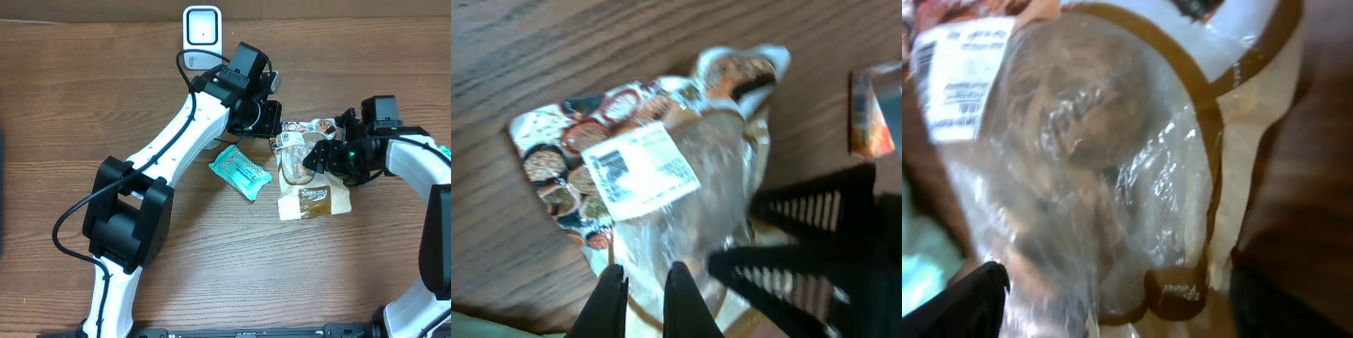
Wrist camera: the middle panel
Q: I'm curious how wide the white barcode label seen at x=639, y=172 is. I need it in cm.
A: ~4.7 centimetres.
